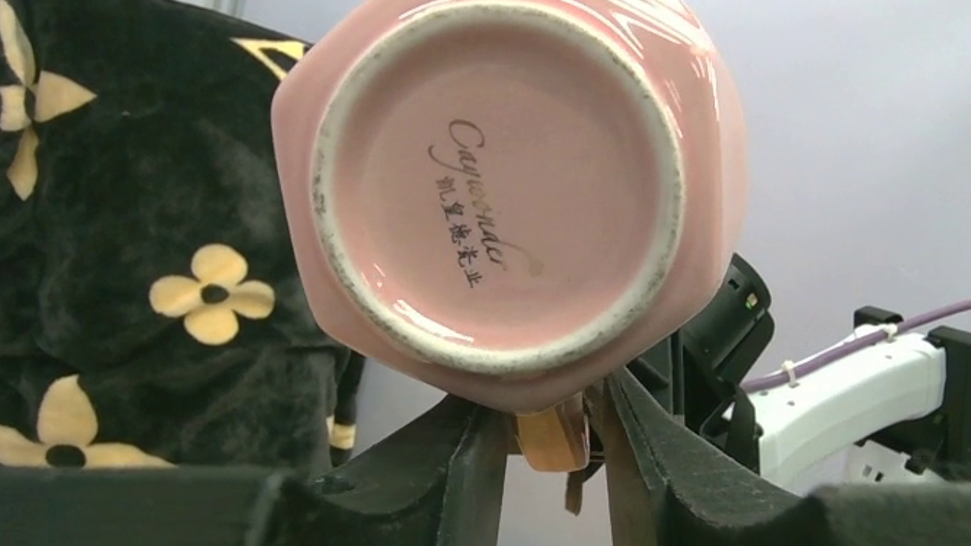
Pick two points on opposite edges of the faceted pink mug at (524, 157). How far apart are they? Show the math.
Actual span ≈ 7.3 cm
Edge pixels: (310, 303), (707, 34)
Span in the image = √((707 − 310)² + (303 − 34)²) = 480 px
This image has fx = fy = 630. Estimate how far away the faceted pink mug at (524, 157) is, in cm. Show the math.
Distance = focal length × actual span / span in the image = 630 × 7.3 / 480 = 9.6 cm
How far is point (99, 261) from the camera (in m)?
0.56
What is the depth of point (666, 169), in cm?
8.7
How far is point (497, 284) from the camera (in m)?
0.10
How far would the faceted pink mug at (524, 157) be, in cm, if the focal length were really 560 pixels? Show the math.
Distance = focal length × actual span / span in the image = 560 × 7.3 / 480 = 8.5 cm
